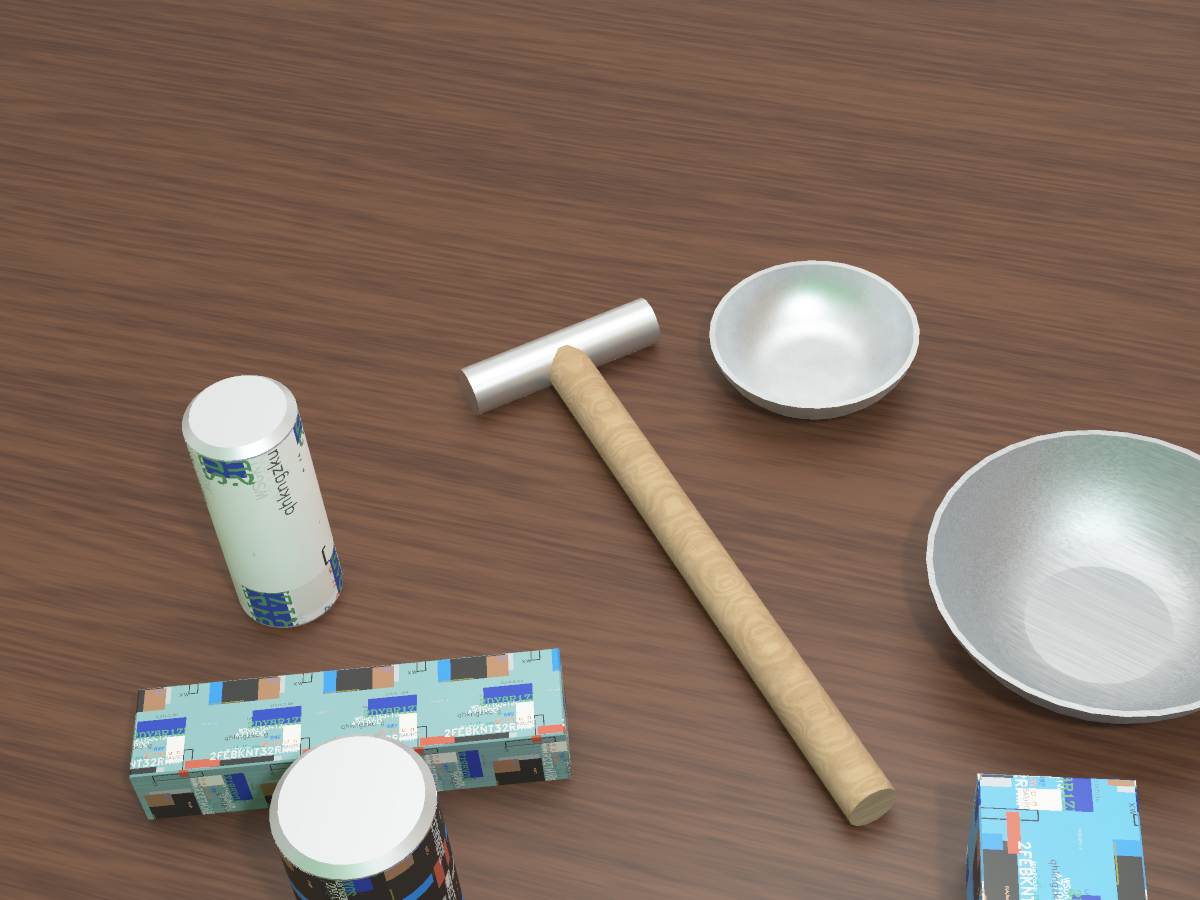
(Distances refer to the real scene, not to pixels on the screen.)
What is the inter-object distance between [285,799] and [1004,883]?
28.6cm

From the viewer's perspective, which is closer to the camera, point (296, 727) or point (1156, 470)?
point (296, 727)

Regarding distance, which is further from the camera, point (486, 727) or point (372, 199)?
point (372, 199)

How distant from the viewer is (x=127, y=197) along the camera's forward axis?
120.4 cm

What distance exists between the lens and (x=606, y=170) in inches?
46.86

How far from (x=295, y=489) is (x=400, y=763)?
0.598 feet

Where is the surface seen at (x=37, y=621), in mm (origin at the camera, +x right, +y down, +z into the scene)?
(-285, 87, 987)

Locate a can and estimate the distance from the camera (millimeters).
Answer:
(264,499), 897 millimeters

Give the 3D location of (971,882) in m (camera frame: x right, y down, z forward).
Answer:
(0.157, 0.183, 0.825)

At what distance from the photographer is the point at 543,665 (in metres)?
0.901

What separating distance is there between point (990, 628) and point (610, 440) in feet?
0.713

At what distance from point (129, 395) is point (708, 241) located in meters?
0.343

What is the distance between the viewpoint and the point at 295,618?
0.964 metres

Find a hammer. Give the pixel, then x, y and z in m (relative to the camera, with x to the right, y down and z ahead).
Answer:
[685, 537], at (0.042, 0.043, 0.963)

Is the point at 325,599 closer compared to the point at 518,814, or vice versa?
the point at 518,814

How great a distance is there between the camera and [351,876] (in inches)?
29.23

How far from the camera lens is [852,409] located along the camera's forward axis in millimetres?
1010

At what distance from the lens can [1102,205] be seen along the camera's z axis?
44.83 inches

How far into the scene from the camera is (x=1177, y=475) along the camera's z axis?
95.0cm
